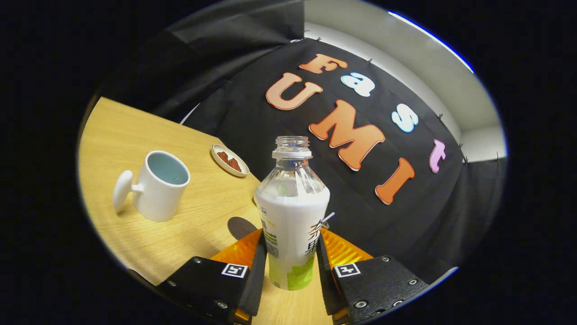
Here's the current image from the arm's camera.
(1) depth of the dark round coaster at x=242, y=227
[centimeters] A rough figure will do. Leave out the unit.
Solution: 26
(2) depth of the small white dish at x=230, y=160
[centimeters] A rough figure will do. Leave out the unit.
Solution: 51
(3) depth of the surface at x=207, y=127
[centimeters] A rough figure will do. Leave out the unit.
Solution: 76
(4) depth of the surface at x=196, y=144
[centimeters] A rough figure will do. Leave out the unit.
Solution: 44
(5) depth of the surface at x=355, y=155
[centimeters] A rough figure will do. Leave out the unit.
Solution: 66
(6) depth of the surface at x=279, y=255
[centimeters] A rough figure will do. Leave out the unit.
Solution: 10
